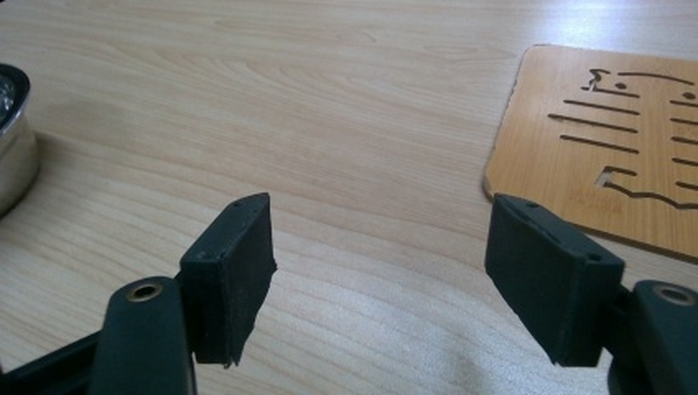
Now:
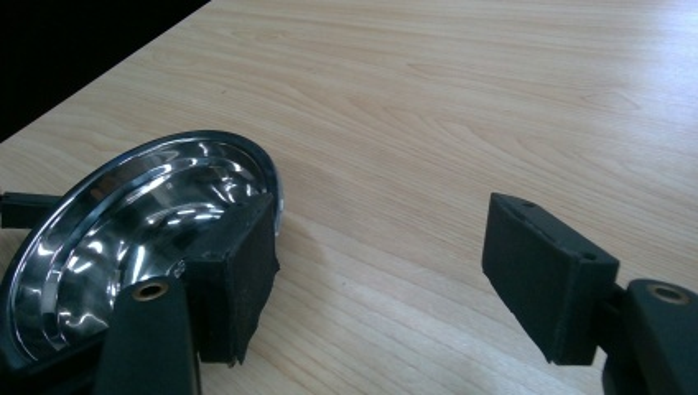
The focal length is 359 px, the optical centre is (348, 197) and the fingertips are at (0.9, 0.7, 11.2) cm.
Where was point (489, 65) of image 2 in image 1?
[278, 18]
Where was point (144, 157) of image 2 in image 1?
out of view
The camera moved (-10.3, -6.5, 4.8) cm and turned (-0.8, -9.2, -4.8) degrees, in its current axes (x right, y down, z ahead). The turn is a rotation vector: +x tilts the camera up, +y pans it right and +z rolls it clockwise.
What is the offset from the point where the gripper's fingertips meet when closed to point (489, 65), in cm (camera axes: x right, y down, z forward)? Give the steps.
Match in image 1: (278, 18)
Lens distortion: small
Corrected for the turn = (278, 18) rotated by (0.8, 9.2, 4.8) degrees = (351, 12)
Disparity in x = 351 - 489 = -138 px
Pixels from centre = 351 - 348 = 3 px
Depth = (focal length × move right - pixels from centre × move ahead) / disparity = (359 × (-10.3) - 3 × 4.8) / (-138) = (-3697.7 - 14.4) / (-138) = -3712.1 / (-138) = 26.9 cm
Right of the camera ≈ 10.7 cm
Down from the camera ≈ -10.0 cm
Offset = (right, down, depth) - fingertips = (10.7, -10.0, 26.9) - (0.9, 0.7, 11.2) = (9.8, -10.7, 15.7) cm
Between the fingers? no
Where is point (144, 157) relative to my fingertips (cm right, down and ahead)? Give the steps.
Match in image 1: out of view, so can't triangulate
Estimated depth ≈ 20.8 cm
Right of the camera = (x - centre x) × depth / focal length = (144 - 348) × 20.8 / 359 = -11.8 cm
Down from the camera = (y - centre y) × depth / focal length = (157 - 197) × 20.8 / 359 = -2.3 cm
Offset = (right, down, depth) - fingertips = (-11.8, -2.3, 20.8) - (0.9, 0.7, 11.2) = (-12.7, -3.0, 9.6) cm
Between the fingers? no
